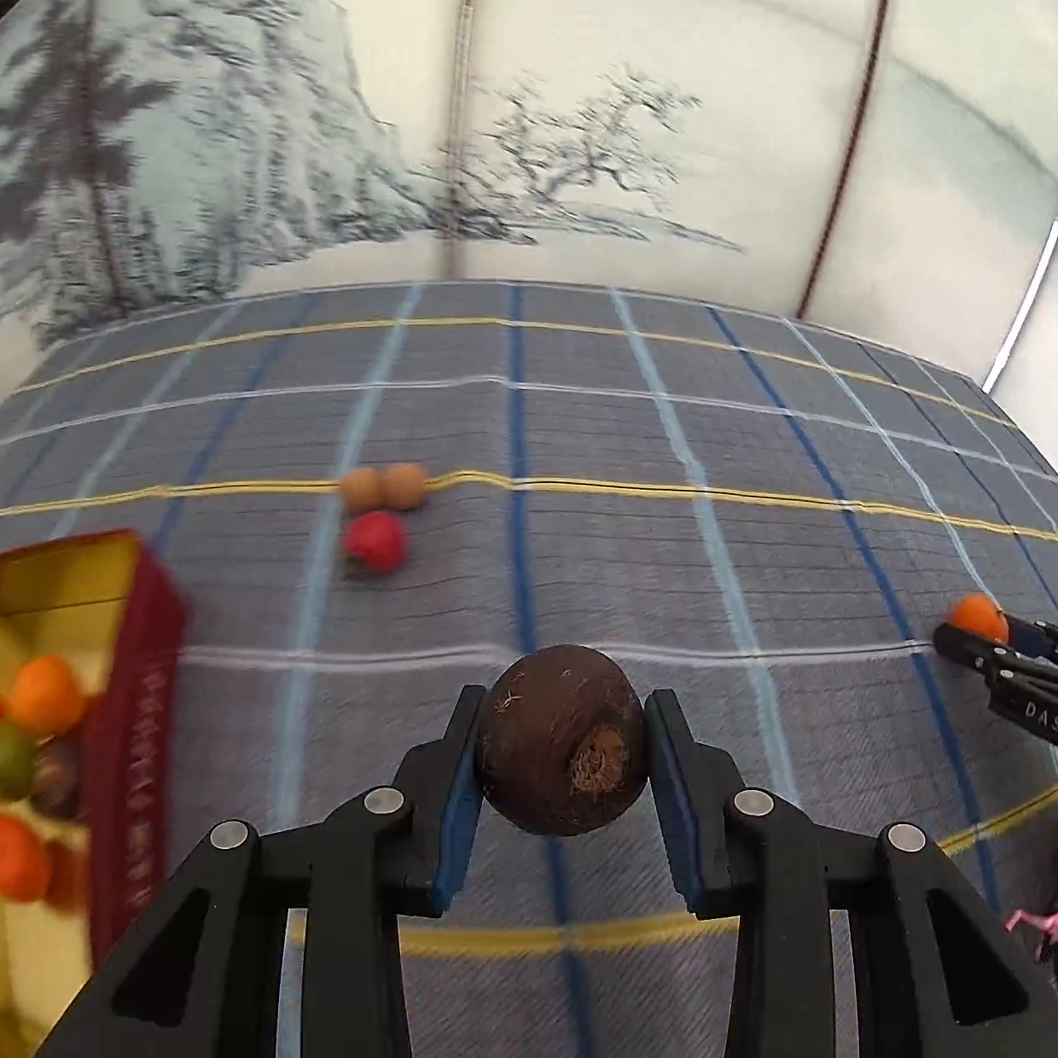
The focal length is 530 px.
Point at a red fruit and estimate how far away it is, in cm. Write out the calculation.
Location: (374, 539)
Endpoints: (374, 510), (374, 575)
Size in pixels = 575 − 510 = 65 px
Physical size ≈ 2.9 cm
Depth = focal length × physical size ÷ size in pixels = 530 × 2.9 ÷ 65 = 23.6 cm
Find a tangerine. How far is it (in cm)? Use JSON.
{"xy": [977, 617], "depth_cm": 22.2}
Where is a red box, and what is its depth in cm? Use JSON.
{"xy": [138, 671], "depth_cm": 14.9}
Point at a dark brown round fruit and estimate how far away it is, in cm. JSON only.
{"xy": [560, 751], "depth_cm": 9.2}
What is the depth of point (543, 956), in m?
0.138
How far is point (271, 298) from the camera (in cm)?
45.2
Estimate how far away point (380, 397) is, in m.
0.330
